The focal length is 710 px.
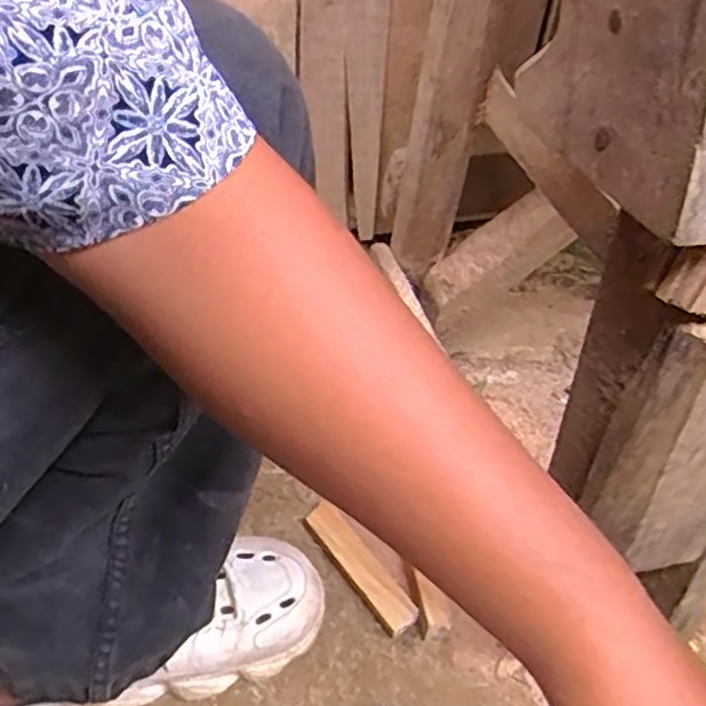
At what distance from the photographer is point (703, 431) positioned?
371 millimetres

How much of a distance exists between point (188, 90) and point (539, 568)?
0.195 meters

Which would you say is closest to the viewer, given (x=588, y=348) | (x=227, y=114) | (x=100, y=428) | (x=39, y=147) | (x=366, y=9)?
(x=39, y=147)

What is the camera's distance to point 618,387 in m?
0.418

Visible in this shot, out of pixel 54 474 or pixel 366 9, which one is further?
pixel 366 9

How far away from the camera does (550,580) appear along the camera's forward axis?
24.3cm

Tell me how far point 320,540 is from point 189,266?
0.449 meters

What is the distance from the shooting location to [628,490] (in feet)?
1.327

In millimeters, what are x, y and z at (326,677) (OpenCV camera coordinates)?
(-20, 247, 578)

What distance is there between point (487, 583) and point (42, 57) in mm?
216

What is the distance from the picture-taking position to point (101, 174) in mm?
220

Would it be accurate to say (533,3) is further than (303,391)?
Yes

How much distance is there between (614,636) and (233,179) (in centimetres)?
19.8

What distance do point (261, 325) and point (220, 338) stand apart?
1.5cm

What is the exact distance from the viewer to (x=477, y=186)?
2.621 ft

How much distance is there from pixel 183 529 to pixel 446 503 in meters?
0.256

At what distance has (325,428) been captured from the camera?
244 millimetres

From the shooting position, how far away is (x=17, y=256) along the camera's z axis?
34.0cm

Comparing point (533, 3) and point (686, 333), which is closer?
point (686, 333)

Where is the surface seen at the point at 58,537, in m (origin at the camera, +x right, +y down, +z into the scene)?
(-0.167, 0.103, 0.417)

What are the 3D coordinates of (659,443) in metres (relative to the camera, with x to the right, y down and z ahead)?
(0.159, 0.046, 0.376)

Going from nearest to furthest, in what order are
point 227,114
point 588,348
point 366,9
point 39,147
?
point 39,147, point 227,114, point 588,348, point 366,9

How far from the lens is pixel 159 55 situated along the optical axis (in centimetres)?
21.3
